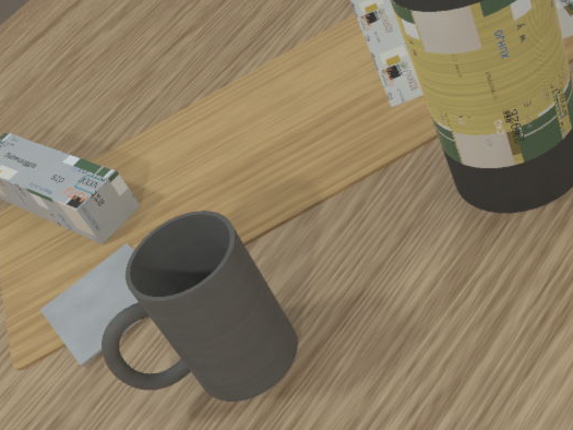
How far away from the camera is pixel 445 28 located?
49.6cm

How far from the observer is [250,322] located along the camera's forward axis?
1.726 feet

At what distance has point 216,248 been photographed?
1.839 feet

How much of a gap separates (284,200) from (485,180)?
163 millimetres

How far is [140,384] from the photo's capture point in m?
0.548

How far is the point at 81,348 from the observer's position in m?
0.640

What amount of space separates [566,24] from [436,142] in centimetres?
14.4

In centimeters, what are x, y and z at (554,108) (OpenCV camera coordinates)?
(15.8, -6.3, 53.9)

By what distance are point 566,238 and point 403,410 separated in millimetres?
147

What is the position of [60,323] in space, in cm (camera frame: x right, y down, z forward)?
(-16.3, 7.9, 66.8)

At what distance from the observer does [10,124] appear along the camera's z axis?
928 mm

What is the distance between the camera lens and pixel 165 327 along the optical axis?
1.708 feet

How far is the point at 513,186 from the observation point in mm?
566

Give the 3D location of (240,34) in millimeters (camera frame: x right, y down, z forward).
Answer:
(-44, -172, 883)

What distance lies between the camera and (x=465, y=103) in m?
0.529

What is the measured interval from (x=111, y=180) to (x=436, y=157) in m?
0.248
